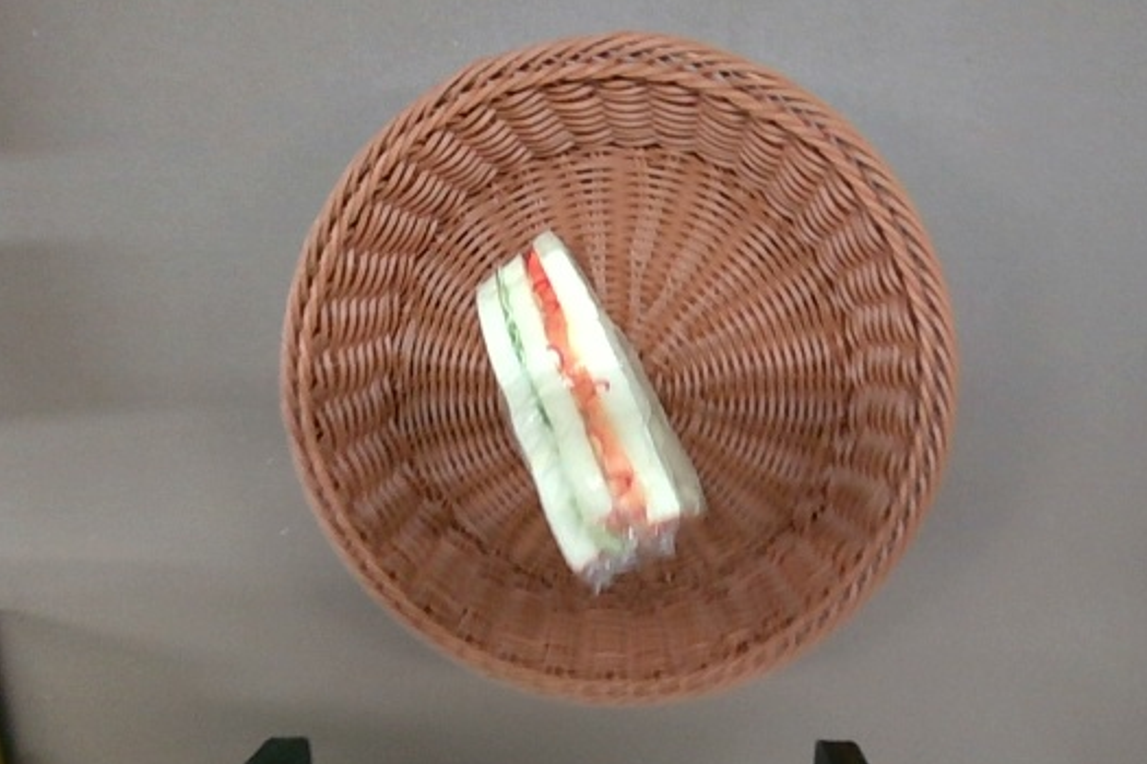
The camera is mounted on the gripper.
Q: What's the depth of the basket in this frame? (in m) Reply in plain English.
A: 0.39 m.
Q: Set the gripper width for the basket: how wide is it? (in m) Reply in plain English.
A: It's about 0.29 m across.
Q: Depth reading at the sandwich? (in m) Reply in plain English.
A: Estimated at 0.33 m.
